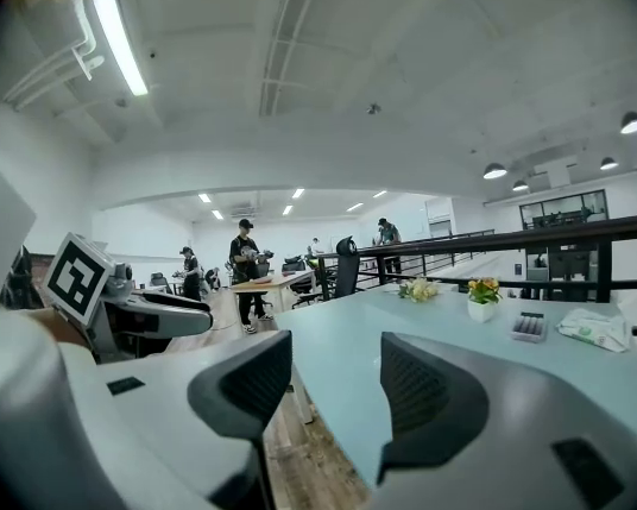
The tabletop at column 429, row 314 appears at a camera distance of 0.6 meters.
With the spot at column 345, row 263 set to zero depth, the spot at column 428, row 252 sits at -0.7 meters.
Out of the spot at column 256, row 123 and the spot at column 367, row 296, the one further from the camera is the spot at column 256, row 123.
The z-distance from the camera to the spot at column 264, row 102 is 2.1 meters.
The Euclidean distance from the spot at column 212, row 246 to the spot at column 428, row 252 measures 6.2 meters.
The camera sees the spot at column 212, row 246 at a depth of 5.5 meters.
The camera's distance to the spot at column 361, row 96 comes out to 2.2 meters.
